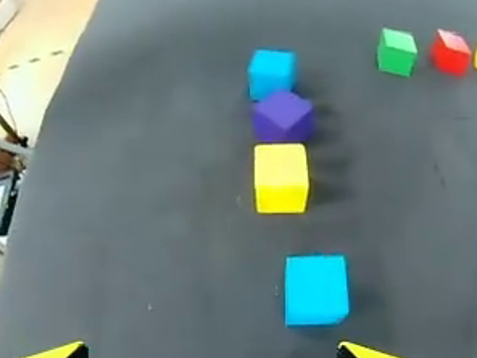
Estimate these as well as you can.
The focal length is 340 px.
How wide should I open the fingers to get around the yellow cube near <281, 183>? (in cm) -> 3.0
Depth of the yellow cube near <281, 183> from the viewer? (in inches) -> 7.4
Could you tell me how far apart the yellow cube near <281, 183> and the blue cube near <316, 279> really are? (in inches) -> 2.3
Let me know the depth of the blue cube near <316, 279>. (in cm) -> 16.1
